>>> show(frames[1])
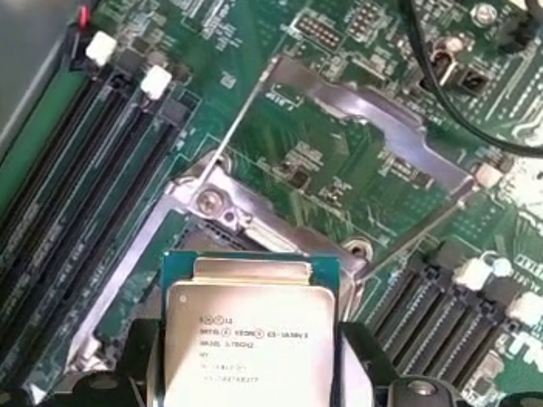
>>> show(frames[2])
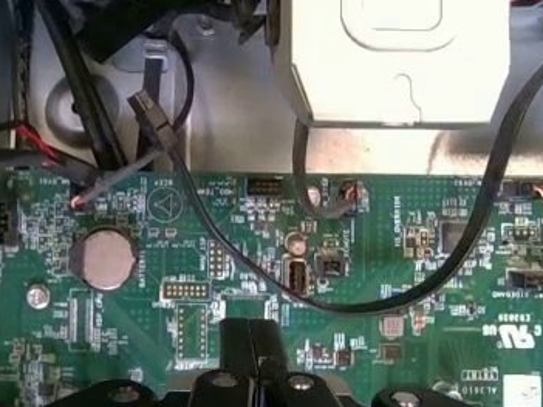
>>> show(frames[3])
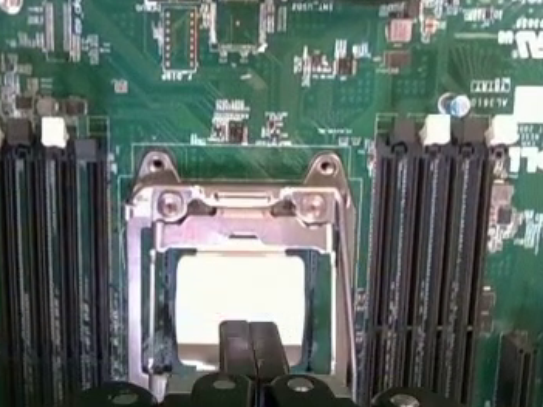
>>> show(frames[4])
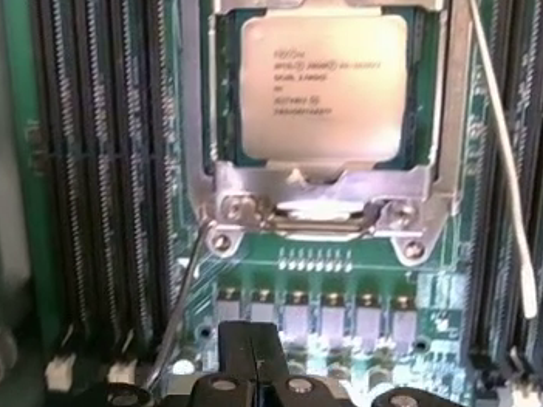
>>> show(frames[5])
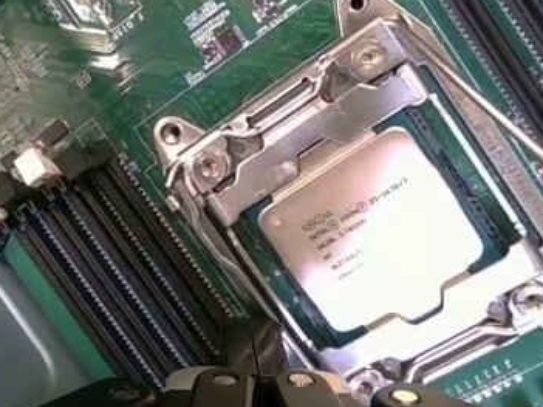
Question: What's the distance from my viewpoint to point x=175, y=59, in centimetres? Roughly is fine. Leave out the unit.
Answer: 15

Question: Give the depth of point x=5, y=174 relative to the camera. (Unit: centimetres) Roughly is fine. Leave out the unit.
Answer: 14

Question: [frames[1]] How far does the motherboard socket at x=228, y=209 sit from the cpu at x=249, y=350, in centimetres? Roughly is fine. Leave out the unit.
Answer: 7

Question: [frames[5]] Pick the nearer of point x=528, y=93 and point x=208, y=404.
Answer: point x=208, y=404

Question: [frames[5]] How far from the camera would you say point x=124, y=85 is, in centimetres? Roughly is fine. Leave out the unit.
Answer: 15

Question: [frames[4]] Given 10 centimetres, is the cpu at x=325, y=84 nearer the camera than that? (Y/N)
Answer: N.

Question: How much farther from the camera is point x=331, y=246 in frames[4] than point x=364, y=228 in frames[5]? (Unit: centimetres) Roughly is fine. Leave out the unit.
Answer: 3

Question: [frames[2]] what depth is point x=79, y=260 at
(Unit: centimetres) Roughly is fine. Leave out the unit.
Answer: 20

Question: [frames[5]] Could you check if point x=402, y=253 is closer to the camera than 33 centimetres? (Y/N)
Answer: Y.

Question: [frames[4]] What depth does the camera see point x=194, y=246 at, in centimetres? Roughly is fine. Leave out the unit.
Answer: 19

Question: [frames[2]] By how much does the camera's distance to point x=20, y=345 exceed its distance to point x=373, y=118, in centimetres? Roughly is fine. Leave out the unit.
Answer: 7

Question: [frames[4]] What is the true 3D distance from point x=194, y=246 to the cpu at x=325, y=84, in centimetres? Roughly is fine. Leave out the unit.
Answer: 6

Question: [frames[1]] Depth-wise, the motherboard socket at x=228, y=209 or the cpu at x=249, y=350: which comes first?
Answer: cpu

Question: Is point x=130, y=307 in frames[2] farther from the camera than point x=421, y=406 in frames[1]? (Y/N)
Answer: Y.

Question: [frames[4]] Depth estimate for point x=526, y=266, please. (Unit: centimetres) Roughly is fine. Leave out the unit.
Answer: 17

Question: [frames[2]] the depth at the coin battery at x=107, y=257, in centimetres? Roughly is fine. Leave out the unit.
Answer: 20

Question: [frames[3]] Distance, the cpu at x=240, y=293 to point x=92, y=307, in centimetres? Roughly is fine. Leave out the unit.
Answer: 5

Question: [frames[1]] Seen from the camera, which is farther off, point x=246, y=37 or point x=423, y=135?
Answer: point x=246, y=37

